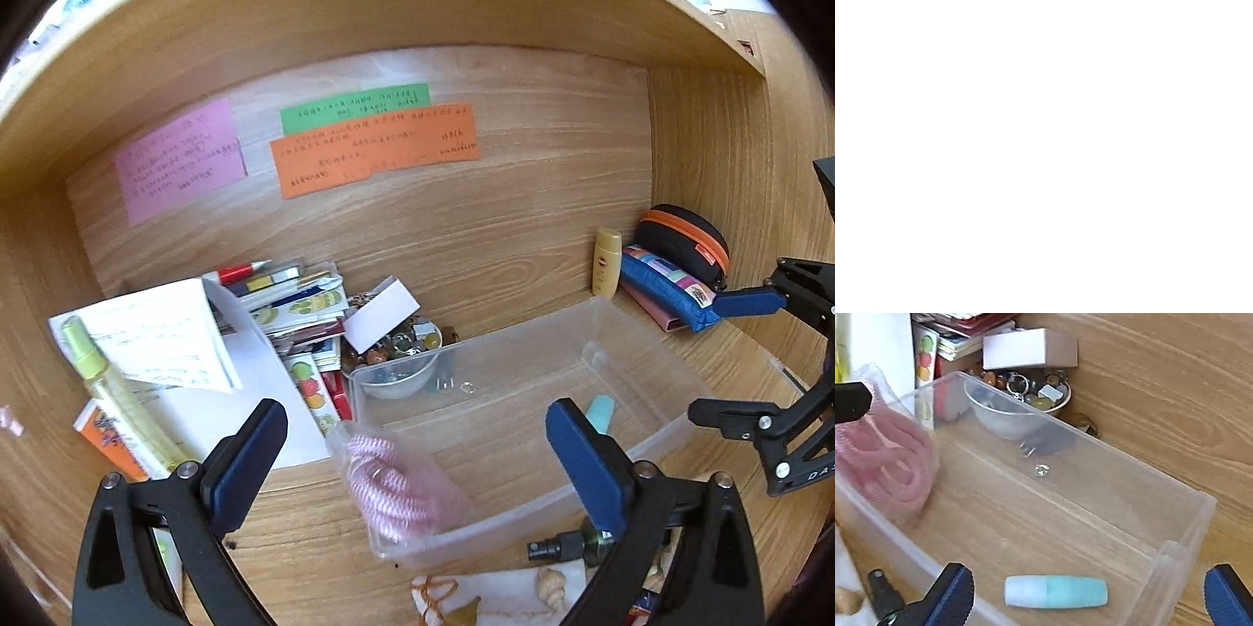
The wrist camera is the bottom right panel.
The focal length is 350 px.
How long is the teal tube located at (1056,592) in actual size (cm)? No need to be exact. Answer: 7 cm.
